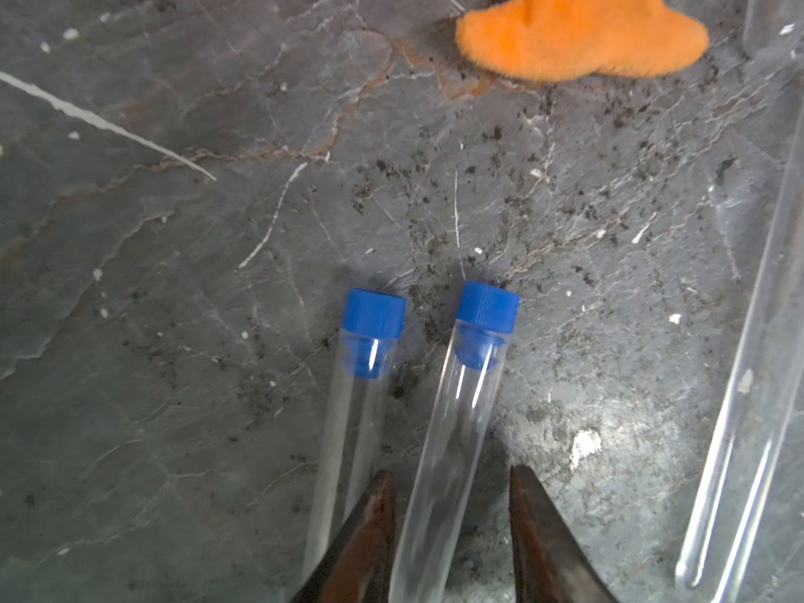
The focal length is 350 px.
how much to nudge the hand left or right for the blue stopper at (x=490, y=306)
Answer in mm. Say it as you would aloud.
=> Ten millimetres right.
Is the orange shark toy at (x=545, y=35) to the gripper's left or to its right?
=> Right.
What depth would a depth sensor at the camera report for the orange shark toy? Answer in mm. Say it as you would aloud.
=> Eighty-five millimetres.
